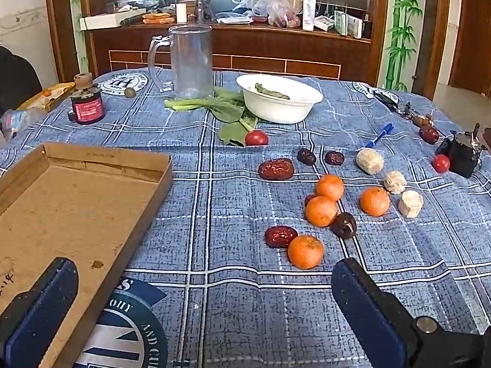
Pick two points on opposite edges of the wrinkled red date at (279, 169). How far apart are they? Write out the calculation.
Physical size ≈ 4.5 cm
Edge pixels: (258, 169), (294, 169)
Size in the image = 294 - 258 = 36 px
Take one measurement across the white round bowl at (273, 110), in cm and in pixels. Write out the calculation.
Physical size ≈ 11.7 cm
Edge pixels: (243, 95), (315, 104)
Size in the image = sqrt((315 - 243)^2 + (104 - 95)^2) = 73 px
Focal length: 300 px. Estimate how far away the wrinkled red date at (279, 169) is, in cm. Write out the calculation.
Depth = focal length * physical size / size in the image = 300 * 4.5 / 36 = 37.5 cm
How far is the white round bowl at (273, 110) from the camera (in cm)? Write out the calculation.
Depth = focal length * physical size / size in the image = 300 * 11.7 / 73 = 48.1 cm
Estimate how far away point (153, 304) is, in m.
0.23
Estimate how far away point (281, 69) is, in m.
1.02
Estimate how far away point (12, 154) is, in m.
0.42
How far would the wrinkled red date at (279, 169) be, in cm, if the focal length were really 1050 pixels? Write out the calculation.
Depth = focal length * physical size / size in the image = 1050 * 4.5 / 36 = 131.2 cm
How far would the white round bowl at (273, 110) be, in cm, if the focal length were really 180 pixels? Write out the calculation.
Depth = focal length * physical size / size in the image = 180 * 11.7 / 73 = 28.8 cm
